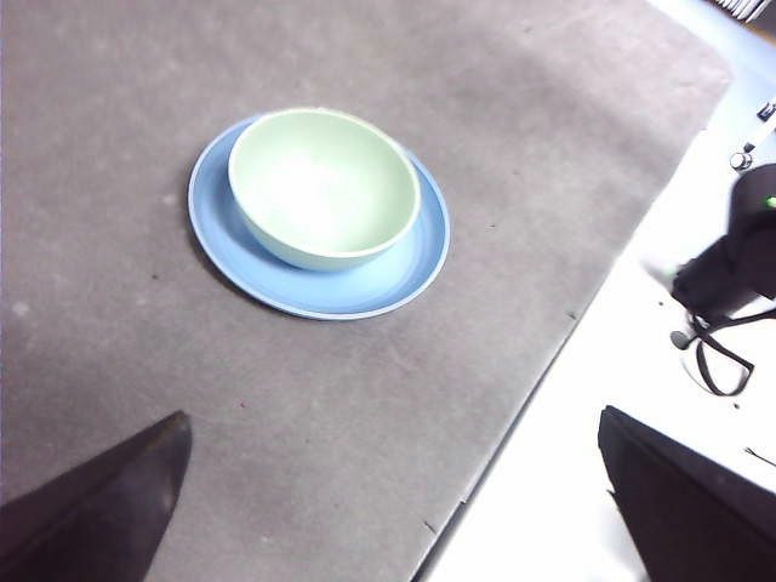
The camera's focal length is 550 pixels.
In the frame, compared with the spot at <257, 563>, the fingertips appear higher.
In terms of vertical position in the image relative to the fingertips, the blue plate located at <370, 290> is further up.
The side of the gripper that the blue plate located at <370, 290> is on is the left.
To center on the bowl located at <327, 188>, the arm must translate left.
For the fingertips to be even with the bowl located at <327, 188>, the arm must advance 36.4 centimetres.
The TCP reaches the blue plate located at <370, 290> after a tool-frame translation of 2.1 centimetres to the left, 7.5 centimetres down and 28.8 centimetres forward.
